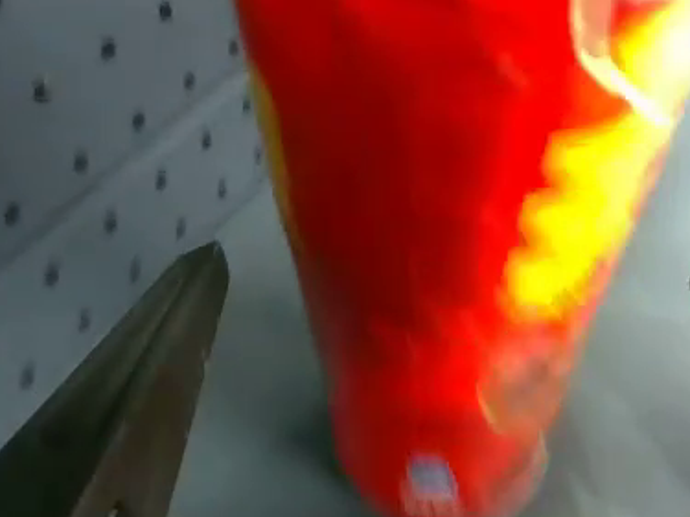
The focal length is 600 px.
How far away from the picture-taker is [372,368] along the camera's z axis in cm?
12.8

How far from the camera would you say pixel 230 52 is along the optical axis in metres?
0.259

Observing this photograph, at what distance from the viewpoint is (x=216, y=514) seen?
0.638ft

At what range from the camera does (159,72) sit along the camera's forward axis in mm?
234

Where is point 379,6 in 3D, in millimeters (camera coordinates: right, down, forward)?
(4, -29, 72)

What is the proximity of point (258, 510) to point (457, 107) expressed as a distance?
15.8cm

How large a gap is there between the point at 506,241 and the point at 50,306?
0.625 feet

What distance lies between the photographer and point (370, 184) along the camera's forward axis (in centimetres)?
9.1

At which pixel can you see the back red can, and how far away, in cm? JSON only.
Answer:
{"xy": [438, 229], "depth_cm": 9.3}

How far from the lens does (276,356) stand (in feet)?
0.757

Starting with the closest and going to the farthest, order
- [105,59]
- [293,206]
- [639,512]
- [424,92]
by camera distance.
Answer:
[424,92]
[293,206]
[639,512]
[105,59]

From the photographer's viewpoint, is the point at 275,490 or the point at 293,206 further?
the point at 275,490

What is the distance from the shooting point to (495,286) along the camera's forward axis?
0.331ft

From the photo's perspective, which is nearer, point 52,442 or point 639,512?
point 52,442

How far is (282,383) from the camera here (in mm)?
222

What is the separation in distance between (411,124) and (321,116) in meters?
0.014

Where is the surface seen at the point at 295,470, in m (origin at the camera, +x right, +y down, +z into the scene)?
(-0.016, 0.070, 0.200)
